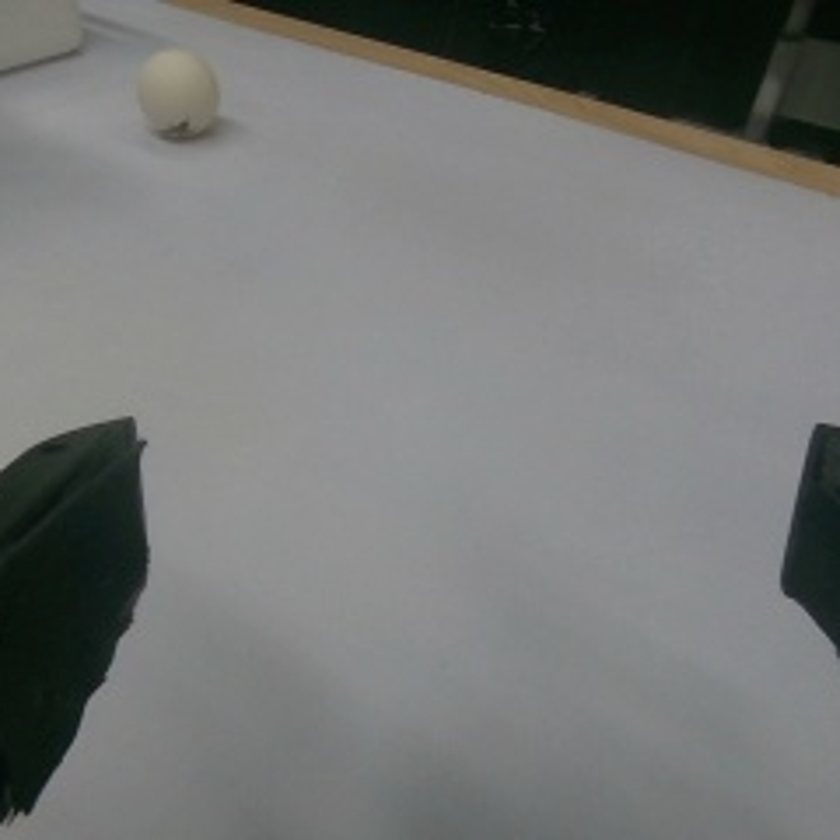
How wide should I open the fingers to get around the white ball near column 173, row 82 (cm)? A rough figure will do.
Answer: Something like 4 centimetres.
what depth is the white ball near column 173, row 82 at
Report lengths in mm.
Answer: Estimated at 358 millimetres.
